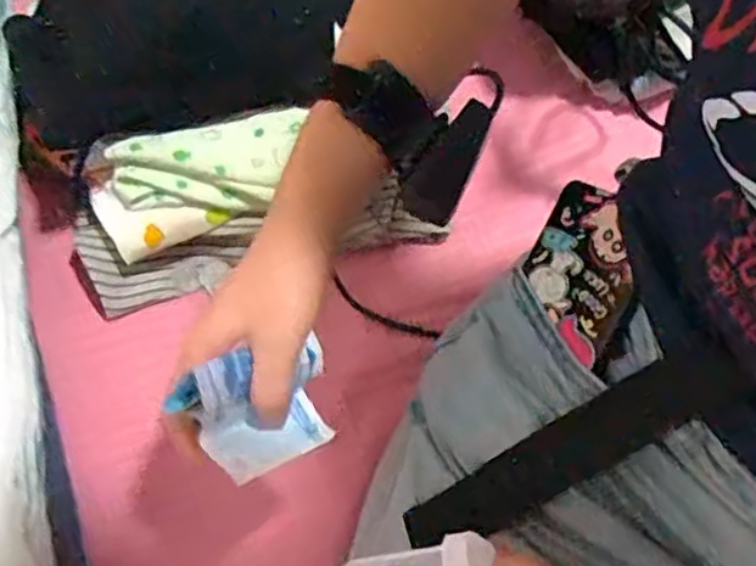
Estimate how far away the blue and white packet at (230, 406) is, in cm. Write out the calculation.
Opposite edges: (162, 411), (316, 335)
Actual span ≈ 8.8 cm
Span in pixels = √((316 − 162)² + (411 − 335)²) = 172 px
Focal length ≈ 730 px
Distance = focal length × actual span / span in pixels = 730 × 8.8 / 172 = 37.3 cm
